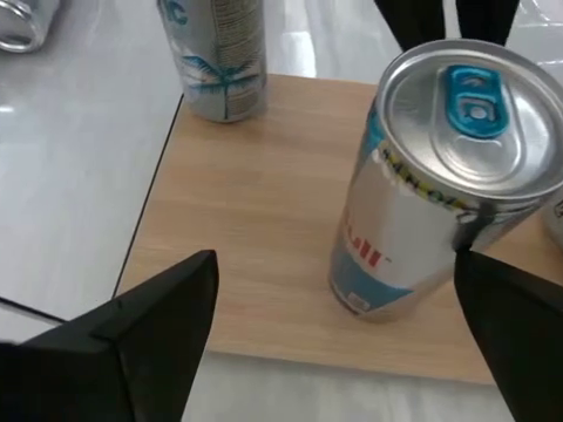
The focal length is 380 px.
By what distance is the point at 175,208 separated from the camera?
0.233 metres

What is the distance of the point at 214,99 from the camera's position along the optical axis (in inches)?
9.32

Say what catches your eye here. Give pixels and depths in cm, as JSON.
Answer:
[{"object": "light-wood shelf board", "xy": [245, 245], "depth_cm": 22.3}]

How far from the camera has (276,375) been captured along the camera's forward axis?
0.233 meters

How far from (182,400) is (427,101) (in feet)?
0.312

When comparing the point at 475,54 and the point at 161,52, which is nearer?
the point at 475,54

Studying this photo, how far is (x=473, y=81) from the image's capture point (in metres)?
0.100

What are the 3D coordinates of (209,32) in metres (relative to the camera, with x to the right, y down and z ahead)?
(-0.036, -0.090, 0.192)

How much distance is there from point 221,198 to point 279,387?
0.395 feet

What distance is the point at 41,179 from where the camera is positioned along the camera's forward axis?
29.6 cm

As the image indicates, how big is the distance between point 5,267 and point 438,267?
0.278m

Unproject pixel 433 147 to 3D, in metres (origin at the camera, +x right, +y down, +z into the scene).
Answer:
(0.038, -0.016, 0.093)

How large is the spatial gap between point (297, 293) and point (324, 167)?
0.084m

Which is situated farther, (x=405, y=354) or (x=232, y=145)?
(x=232, y=145)

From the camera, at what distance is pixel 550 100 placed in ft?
0.318

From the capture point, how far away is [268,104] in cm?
26.7

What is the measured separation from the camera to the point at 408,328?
0.201 meters

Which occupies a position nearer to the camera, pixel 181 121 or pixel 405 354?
pixel 405 354
